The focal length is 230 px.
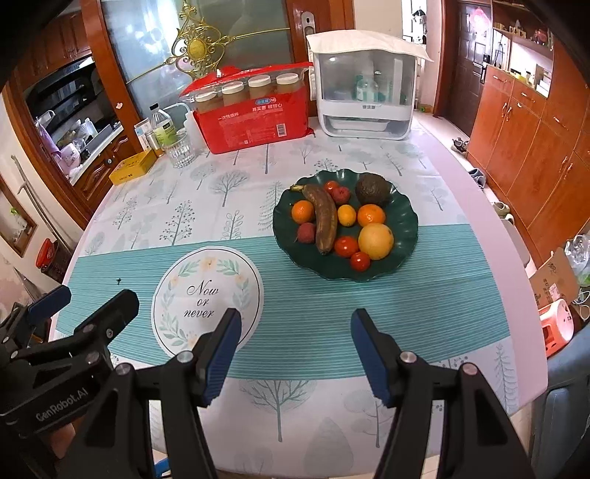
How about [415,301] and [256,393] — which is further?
[415,301]

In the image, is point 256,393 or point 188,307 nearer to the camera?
point 256,393

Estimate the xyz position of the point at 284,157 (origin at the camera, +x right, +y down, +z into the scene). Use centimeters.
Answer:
(-2.6, -23.3, 51.1)

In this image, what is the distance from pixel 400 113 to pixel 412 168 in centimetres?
15.5

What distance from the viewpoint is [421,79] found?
2071 millimetres

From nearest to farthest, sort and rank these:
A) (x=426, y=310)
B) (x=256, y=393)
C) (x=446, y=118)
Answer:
(x=256, y=393) < (x=426, y=310) < (x=446, y=118)

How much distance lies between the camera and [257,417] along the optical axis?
0.224 meters

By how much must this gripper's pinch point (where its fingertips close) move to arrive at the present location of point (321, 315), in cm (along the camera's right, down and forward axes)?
(3.4, 4.7, 16.4)

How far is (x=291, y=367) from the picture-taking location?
0.846ft

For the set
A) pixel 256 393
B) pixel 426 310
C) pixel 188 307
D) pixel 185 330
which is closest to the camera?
pixel 256 393

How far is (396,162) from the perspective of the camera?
1.515ft

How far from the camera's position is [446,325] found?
10.05 inches

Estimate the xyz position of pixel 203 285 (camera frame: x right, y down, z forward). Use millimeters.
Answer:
(-148, 50, 339)

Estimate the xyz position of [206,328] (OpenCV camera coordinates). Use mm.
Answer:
(-130, 109, 297)

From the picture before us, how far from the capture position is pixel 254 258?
0.356m

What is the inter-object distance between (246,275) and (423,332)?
273 mm

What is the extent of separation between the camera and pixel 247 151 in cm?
55.1

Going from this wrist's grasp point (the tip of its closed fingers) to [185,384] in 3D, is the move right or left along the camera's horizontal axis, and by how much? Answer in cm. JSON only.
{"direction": "left", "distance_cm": 3.8}

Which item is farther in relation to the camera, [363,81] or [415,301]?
[363,81]

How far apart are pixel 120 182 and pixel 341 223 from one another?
2.533 feet

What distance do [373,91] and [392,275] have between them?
1.454ft

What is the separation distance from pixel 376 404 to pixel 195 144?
754 millimetres

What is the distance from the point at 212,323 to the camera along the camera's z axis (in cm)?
30.1

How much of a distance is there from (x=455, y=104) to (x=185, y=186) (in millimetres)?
3250

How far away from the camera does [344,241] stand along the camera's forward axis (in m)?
0.318

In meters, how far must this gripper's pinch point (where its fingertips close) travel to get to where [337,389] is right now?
0.174

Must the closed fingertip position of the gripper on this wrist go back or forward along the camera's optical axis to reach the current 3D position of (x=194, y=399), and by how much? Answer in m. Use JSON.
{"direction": "back", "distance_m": 0.071}
